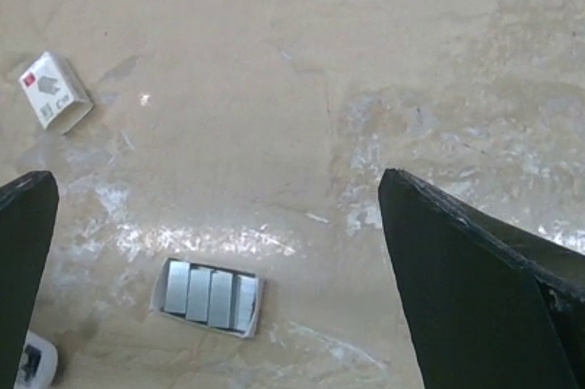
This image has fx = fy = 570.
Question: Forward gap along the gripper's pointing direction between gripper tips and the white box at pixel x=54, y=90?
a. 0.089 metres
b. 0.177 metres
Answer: b.

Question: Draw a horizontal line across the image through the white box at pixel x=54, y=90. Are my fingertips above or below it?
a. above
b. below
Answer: b.

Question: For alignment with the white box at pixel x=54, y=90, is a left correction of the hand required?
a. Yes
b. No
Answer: a.

